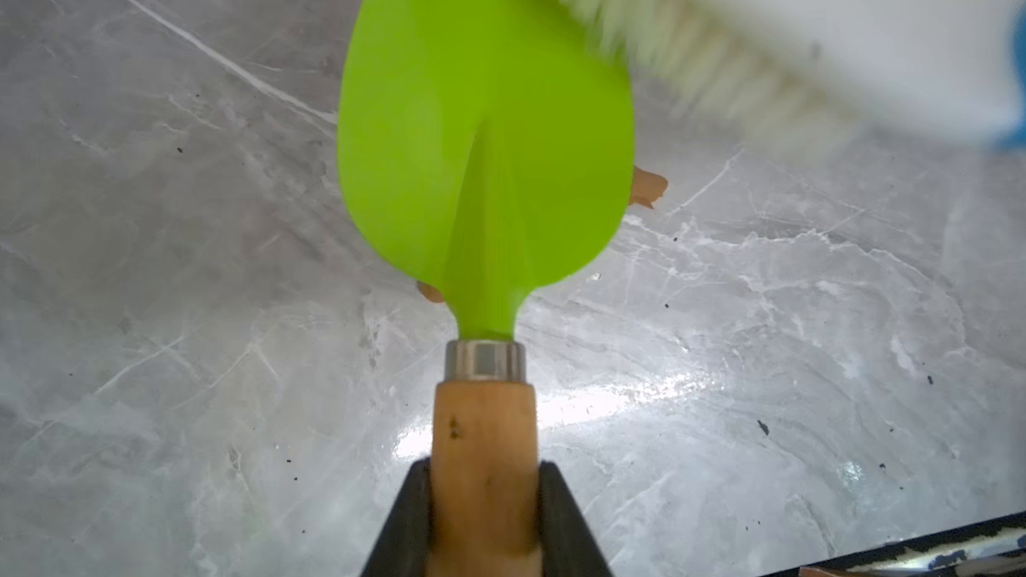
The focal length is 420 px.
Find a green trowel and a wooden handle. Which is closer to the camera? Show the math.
Green trowel: at (486, 124), depth ≈ 9.5 cm
Wooden handle: at (486, 554), depth ≈ 7.2 cm
Comparison: 7.2 < 9.5
Closer to the camera: wooden handle
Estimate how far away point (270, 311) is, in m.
0.210
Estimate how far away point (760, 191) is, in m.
0.225
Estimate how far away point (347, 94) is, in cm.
9.1
